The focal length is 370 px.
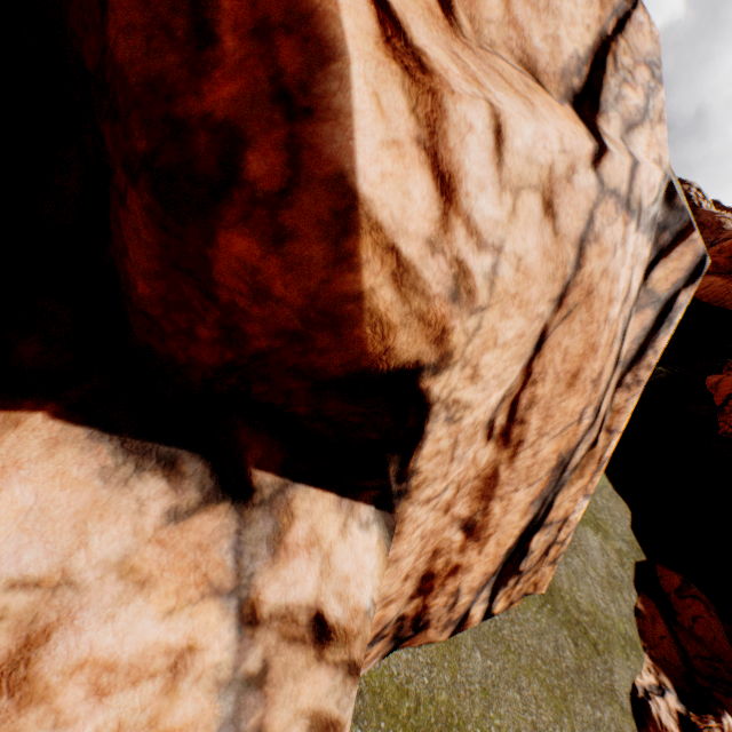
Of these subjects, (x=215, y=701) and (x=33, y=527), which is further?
(x=215, y=701)

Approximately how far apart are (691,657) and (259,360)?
46.8 ft

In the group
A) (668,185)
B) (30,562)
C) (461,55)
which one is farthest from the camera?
(668,185)

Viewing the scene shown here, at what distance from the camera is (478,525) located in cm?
492

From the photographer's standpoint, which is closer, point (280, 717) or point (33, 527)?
point (33, 527)

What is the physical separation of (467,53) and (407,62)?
951mm

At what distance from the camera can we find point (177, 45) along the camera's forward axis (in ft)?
5.40

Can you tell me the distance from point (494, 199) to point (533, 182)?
50 cm

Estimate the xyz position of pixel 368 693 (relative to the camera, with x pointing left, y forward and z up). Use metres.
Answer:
(-0.04, 5.22, -4.68)

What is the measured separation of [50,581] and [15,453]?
0.62m

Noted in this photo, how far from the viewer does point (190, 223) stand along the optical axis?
174cm

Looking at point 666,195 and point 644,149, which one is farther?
point 666,195

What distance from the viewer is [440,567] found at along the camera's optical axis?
16.1ft

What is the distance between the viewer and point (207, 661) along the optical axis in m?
1.90

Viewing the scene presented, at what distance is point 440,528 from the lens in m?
4.23

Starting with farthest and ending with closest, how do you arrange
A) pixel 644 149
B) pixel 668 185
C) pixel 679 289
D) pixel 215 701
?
pixel 679 289 > pixel 668 185 > pixel 644 149 > pixel 215 701

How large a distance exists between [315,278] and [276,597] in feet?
6.07

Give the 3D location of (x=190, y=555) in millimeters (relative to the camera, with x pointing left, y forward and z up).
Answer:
(954, 1989, -1029)

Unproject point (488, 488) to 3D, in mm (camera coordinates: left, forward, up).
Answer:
(-1530, 4555, -1530)

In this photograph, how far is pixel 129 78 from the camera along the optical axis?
5.48ft

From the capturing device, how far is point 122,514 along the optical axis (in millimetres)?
1884

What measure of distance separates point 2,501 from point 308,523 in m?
1.55

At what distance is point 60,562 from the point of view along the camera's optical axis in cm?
171
